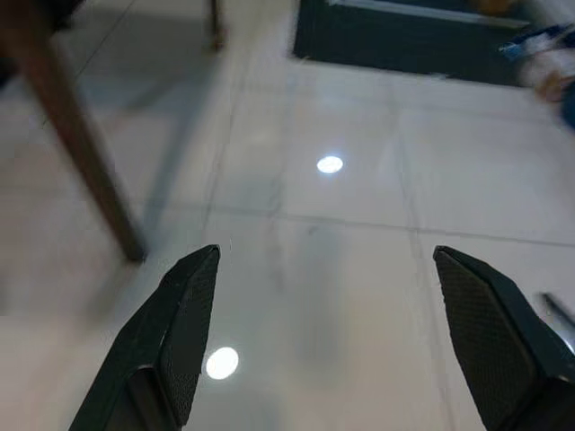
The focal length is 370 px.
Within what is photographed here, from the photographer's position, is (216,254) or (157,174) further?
(157,174)

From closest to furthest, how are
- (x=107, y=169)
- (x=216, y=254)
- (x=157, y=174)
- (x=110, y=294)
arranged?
(x=216, y=254) < (x=107, y=169) < (x=110, y=294) < (x=157, y=174)

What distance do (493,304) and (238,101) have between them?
47.15 inches

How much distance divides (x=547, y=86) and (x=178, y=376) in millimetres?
1678

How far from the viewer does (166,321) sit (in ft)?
0.246

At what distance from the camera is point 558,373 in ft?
0.212

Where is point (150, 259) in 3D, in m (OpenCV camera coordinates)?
(-0.317, 0.110, 0.845)

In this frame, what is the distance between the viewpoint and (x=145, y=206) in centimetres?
92.0

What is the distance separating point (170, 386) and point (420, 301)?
84.7cm

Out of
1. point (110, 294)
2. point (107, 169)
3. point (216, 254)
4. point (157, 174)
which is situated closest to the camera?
point (216, 254)

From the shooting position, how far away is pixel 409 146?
113.3 cm

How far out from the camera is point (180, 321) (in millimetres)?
78

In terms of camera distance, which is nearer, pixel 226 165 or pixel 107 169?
pixel 107 169

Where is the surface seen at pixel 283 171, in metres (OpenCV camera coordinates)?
(-0.011, -0.114, 1.028)

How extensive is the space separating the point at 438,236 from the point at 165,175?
0.735 meters

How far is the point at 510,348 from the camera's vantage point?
0.074m

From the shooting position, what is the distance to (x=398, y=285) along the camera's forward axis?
0.850m

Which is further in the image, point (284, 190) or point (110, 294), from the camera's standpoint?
point (284, 190)

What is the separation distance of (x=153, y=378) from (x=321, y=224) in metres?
0.871

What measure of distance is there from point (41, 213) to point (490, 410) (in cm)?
103.9

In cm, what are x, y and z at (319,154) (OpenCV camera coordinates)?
(9.4, -16.6, 107.6)

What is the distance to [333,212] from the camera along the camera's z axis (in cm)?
95.6

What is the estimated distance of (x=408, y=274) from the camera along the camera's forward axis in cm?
87.0
